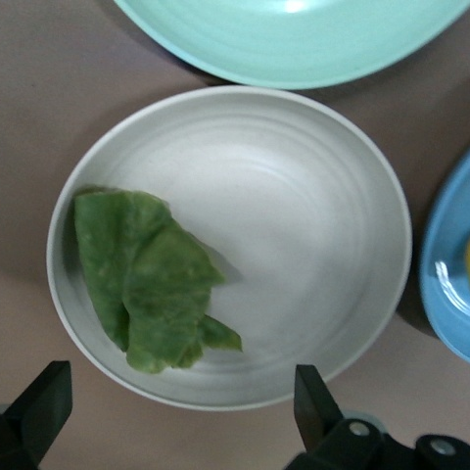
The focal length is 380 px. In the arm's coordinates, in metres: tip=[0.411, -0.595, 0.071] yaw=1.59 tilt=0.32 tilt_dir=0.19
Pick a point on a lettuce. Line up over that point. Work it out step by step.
Lettuce: pixel (148, 282)
Going straight down, the gripper lands at: (183, 314)
Gap right in the image ~ -0.018 m
Gap up in the image ~ 0.023 m
Image right, in the arm's axes = (cos(yaw), sin(yaw)) = (cos(1.59), sin(1.59)) = (-0.019, 1.000)
Image up, in the arm's axes = (-sin(yaw), cos(yaw)) = (-1.000, -0.019)
Move = gap right * image right + gap up * image up = -0.018 * (-0.019, 1.000) + 0.023 * (-1.000, -0.019) = (-0.023, -0.018) m
Goal = tip + move = (0.411, -0.595) + (-0.023, -0.018) = (0.388, -0.613) m
Length of the move = sqrt((-0.023)**2 + (-0.018)**2) = 0.029 m
Lined up before moving (within 0.02 m)? 0.029 >= 0.02, so no
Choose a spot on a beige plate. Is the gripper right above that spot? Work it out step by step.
Beige plate: pixel (312, 245)
Going straight down, the gripper lands at: (183, 314)
Gap right in the image ~ 0.077 m
Gap up in the image ~ 0.030 m
Image right, in the arm's axes = (cos(yaw), sin(yaw)) = (cos(1.59), sin(1.59)) = (-0.019, 1.000)
Image up, in the arm's axes = (-sin(yaw), cos(yaw)) = (-1.000, -0.019)
Move = gap right * image right + gap up * image up = 0.077 * (-0.019, 1.000) + 0.030 * (-1.000, -0.019) = (-0.031, 0.076) m
Goal = tip + move = (0.411, -0.595) + (-0.031, 0.076) = (0.380, -0.519) m
Length of the move = sqrt((-0.031)**2 + 0.076**2) = 0.082 m
Lined up (within 0.02 m)? 0.082 >= 0.02, so no
